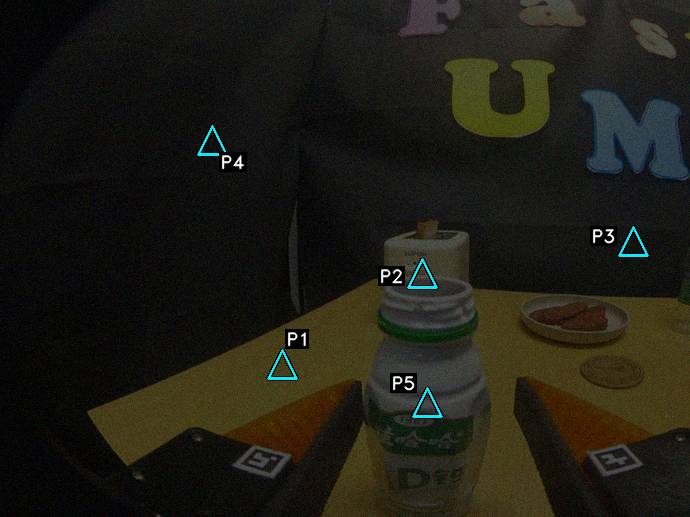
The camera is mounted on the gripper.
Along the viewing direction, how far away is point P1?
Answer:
0.377 m
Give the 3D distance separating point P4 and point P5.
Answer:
0.802 m
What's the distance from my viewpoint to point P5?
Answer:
0.104 m
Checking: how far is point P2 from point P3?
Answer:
0.599 m
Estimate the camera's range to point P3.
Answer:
0.535 m
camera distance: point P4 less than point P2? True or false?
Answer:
False
